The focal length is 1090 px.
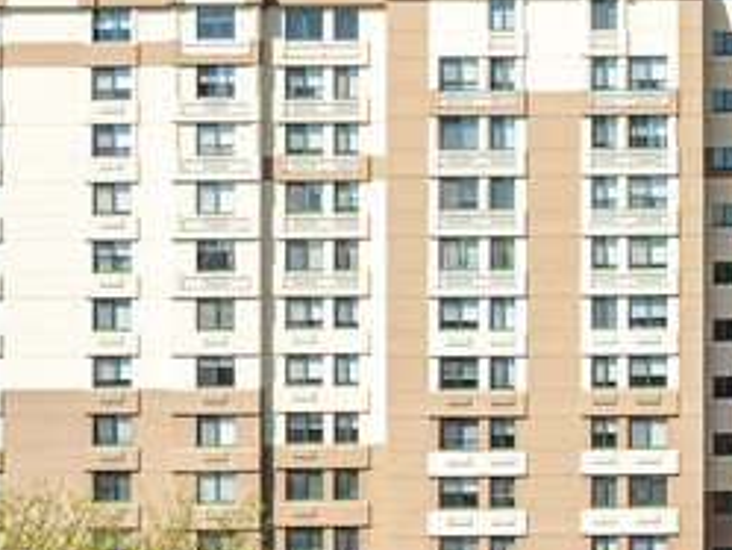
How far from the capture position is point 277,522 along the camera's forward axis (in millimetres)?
46538

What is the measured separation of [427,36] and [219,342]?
15124mm

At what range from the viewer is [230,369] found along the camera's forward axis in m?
46.5

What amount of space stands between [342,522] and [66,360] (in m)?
13.1

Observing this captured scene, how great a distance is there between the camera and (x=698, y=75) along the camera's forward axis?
4212 cm

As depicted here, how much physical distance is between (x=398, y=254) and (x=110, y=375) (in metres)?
13.0

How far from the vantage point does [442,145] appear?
44.2 metres

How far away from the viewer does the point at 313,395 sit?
4639cm

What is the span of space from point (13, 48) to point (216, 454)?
18608mm

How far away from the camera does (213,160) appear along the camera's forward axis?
46.3 meters

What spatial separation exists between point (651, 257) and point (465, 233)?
24.8 ft

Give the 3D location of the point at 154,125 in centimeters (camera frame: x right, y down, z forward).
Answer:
(-852, -624, 4695)

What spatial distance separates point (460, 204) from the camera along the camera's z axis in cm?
4414

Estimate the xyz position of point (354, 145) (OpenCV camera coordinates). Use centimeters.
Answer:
(-39, -543, 4607)

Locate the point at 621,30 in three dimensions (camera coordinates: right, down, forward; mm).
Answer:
(10275, -9872, 42690)

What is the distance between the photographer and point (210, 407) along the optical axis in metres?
46.3

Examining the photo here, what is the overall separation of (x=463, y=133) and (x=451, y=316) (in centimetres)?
741

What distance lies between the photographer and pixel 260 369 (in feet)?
152
